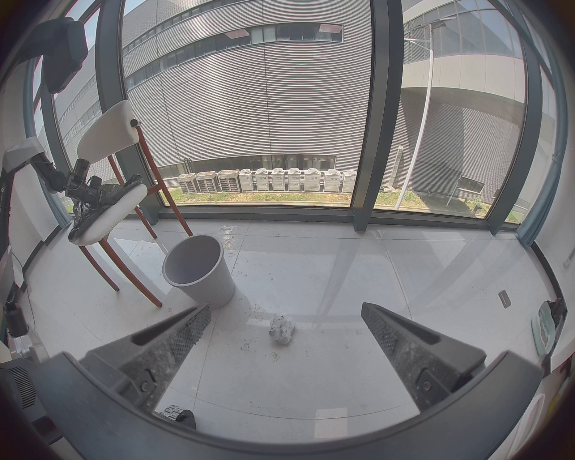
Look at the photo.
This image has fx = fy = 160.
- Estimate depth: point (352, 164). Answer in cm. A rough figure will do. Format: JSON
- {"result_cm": 83}
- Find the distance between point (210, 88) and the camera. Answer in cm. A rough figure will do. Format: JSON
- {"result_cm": 60}
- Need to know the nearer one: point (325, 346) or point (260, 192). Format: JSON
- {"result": "point (325, 346)"}
